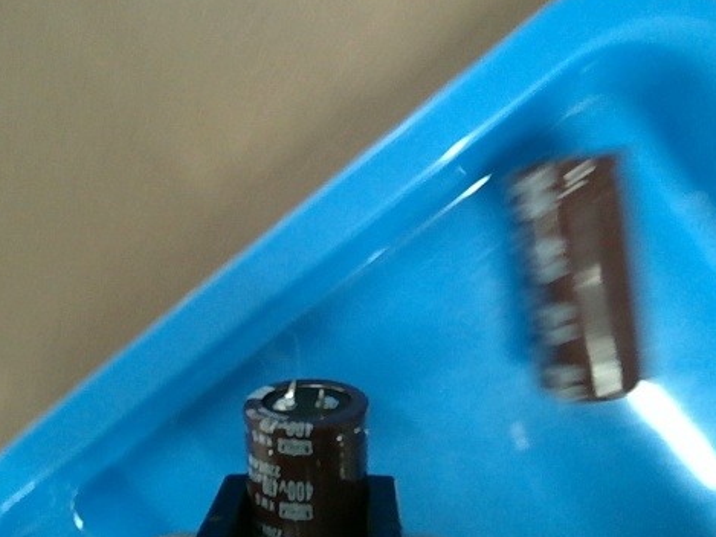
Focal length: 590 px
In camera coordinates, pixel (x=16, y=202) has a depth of 17.8 centimeters.
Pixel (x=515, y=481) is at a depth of 18.1 centimeters.
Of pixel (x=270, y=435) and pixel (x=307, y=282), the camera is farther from pixel (x=307, y=282).
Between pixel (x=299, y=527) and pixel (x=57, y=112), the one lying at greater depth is pixel (x=57, y=112).
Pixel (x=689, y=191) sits 16.5 centimeters from the camera.
